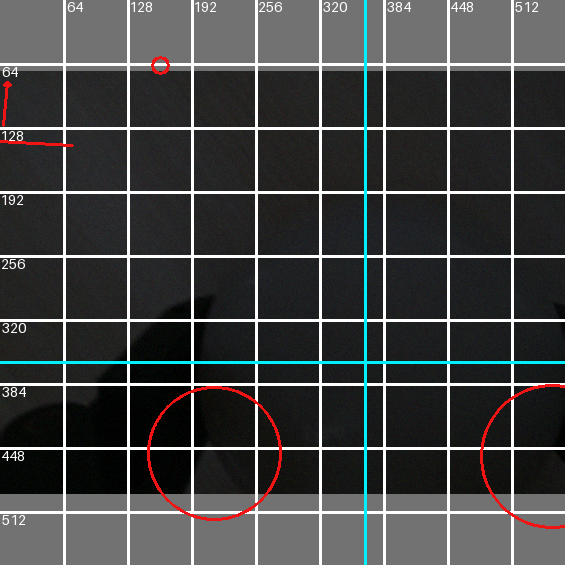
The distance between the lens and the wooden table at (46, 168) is 11 cm.
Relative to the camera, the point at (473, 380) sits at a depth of 7 cm.
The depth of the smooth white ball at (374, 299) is 7 cm.
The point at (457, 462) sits 7 cm from the camera.
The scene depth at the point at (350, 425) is 7 cm.
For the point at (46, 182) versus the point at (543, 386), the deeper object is the point at (46, 182).
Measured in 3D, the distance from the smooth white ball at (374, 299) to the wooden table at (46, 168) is 9 cm.
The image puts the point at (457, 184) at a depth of 10 cm.
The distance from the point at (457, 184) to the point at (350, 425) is 6 cm.
